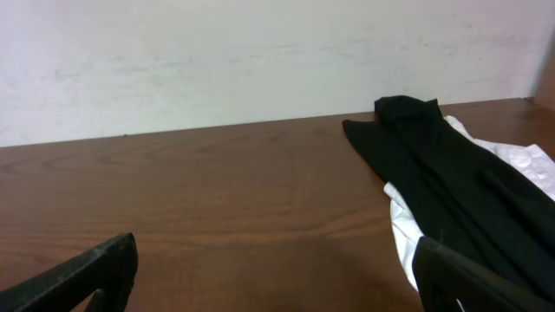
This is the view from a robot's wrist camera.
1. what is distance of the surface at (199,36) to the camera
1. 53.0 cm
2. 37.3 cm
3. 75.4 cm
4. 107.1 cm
1
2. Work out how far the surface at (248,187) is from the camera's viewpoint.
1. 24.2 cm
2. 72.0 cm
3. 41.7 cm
3
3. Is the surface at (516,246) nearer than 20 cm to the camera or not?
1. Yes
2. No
2
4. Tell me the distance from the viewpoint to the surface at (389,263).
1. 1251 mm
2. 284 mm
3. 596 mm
2
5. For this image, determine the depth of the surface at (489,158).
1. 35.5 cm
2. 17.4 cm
1
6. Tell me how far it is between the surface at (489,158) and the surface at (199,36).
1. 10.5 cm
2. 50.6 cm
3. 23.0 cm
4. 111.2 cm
2
